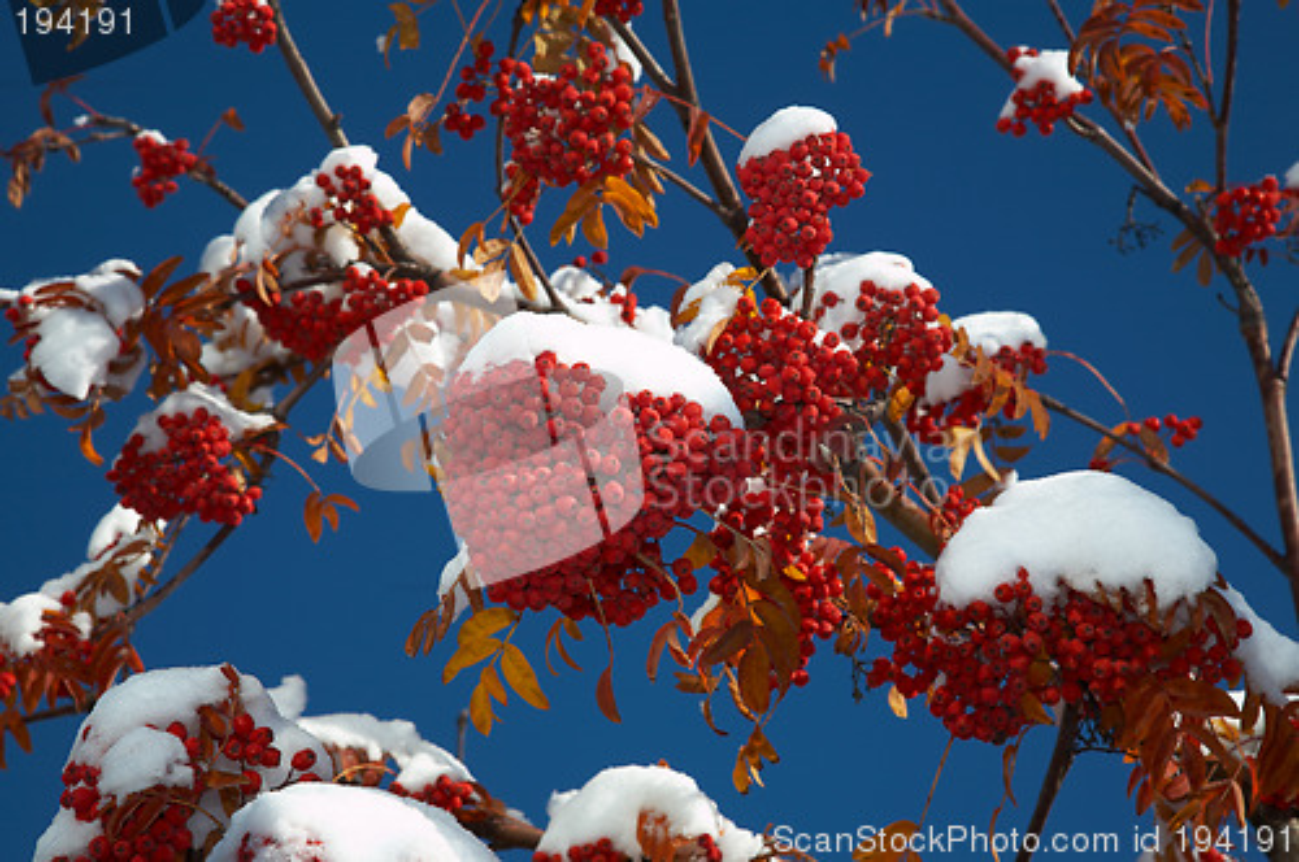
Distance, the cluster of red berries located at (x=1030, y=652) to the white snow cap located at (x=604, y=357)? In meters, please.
0.247

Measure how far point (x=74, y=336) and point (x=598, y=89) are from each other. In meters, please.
0.478

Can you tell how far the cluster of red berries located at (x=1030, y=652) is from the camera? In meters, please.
0.778

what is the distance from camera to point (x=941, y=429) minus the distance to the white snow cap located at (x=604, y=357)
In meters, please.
0.348

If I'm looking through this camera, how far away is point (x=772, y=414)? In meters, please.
0.796

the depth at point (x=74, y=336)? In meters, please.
1.143

